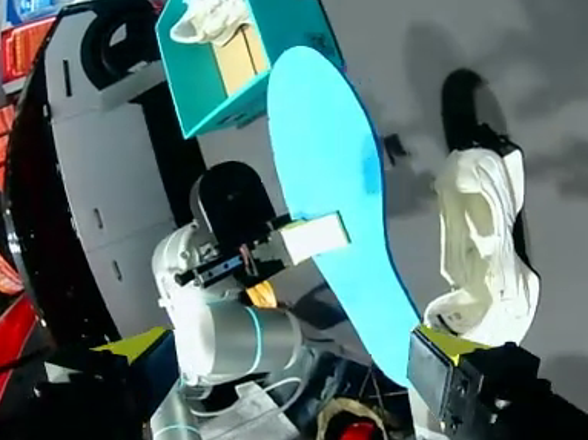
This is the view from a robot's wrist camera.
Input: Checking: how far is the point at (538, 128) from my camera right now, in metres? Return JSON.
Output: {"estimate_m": 0.278}
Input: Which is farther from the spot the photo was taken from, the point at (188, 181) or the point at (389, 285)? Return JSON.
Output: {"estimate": "point at (188, 181)"}
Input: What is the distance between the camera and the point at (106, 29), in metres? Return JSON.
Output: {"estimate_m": 2.122}
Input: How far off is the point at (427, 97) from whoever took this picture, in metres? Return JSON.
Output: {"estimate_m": 0.377}
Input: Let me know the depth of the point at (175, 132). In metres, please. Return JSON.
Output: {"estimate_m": 2.613}
